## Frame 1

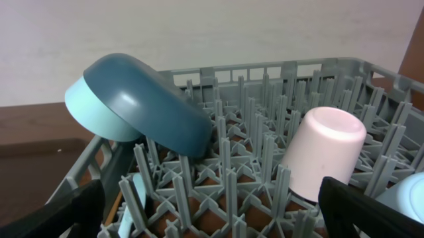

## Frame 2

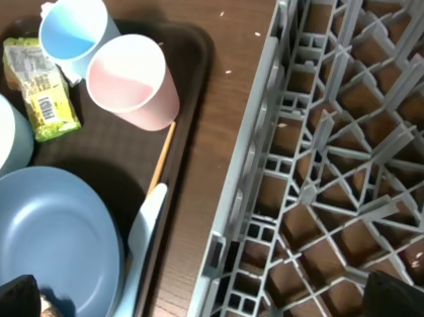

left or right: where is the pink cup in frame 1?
right
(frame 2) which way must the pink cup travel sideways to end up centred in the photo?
right
